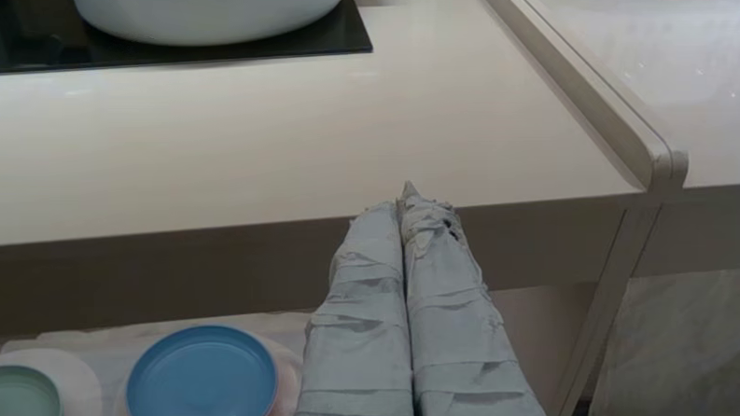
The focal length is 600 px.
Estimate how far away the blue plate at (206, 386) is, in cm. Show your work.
Real span ≈ 18.6 cm
Opposite edges: (130, 412), (273, 364)
Span in the image = √((273 − 130)² + (412 − 364)²) = 151 px
Depth = focal length × real span ÷ span in the image = 600 × 18.6 ÷ 151 = 73.9 cm
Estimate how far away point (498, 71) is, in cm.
57.6
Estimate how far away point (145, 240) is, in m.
0.40
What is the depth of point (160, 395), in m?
0.77
